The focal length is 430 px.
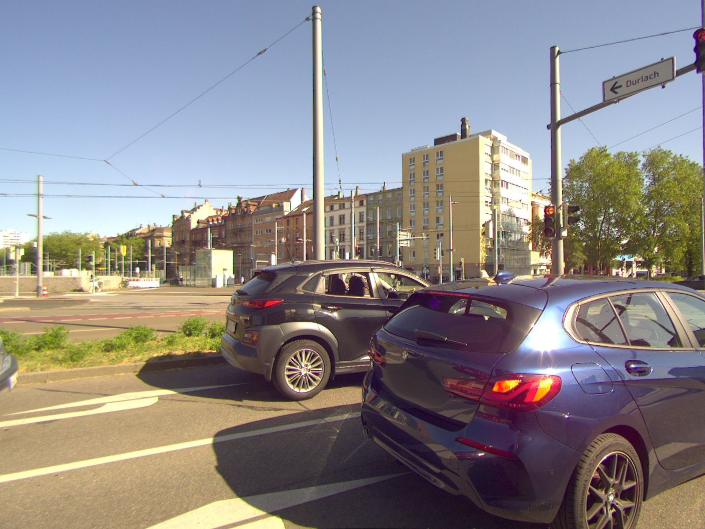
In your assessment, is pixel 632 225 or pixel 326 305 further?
pixel 632 225

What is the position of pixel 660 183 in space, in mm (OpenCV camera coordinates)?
(43278, -11005, 59106)

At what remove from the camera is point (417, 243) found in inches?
2999

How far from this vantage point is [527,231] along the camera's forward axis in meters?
68.3

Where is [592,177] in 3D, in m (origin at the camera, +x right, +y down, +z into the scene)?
(33.04, -11.52, 58.26)

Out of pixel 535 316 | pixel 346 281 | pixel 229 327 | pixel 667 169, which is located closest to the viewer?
pixel 535 316

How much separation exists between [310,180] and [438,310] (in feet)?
22.1

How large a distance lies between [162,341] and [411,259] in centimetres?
7039

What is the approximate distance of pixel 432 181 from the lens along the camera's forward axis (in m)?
74.1

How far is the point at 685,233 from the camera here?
6228 centimetres

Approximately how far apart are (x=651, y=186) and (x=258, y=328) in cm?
7064

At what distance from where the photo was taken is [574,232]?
228 feet

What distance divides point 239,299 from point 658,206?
83830mm

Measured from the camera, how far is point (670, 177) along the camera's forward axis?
212 feet

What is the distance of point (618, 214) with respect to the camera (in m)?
60.0

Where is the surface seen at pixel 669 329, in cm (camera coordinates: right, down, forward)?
(213, 42, 282)

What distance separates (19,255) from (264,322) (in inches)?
1251

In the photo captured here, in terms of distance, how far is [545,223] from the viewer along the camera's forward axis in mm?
11253

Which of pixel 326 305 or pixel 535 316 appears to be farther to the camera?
pixel 326 305

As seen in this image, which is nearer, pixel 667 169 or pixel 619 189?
pixel 619 189

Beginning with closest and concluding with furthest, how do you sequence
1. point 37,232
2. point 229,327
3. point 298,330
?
point 298,330, point 229,327, point 37,232

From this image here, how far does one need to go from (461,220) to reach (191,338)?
215ft

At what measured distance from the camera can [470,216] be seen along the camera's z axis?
226 feet
